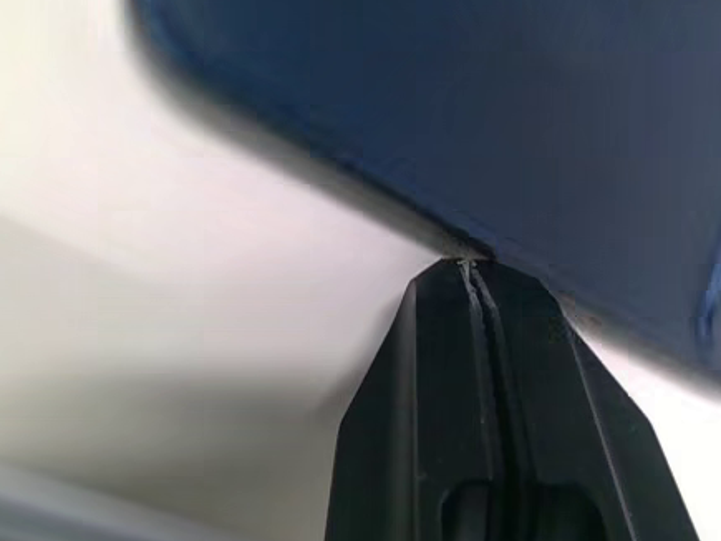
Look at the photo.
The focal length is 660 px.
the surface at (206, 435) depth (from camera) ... 88 millimetres.
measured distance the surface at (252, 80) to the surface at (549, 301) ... 46 millimetres.
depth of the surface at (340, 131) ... 87 millimetres.
